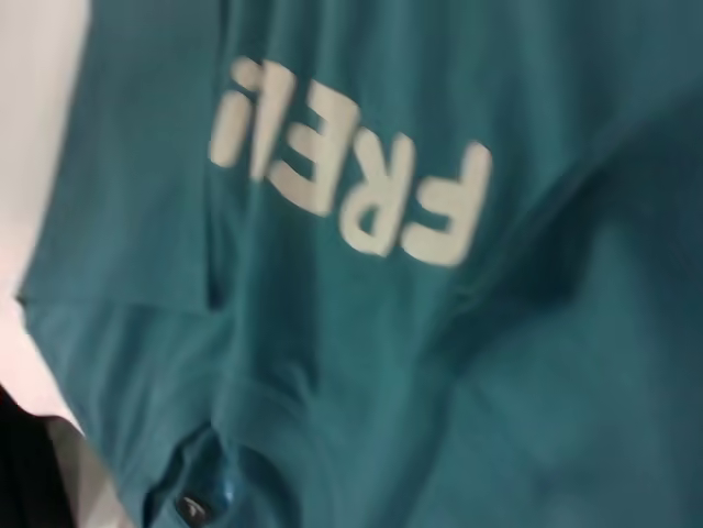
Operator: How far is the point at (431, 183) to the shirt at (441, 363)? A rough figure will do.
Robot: 71 mm
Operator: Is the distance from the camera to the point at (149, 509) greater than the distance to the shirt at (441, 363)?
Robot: yes
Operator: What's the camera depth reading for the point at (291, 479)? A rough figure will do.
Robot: 305 mm
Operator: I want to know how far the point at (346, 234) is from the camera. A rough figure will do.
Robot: 292 mm
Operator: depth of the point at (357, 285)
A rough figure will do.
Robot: 288 mm
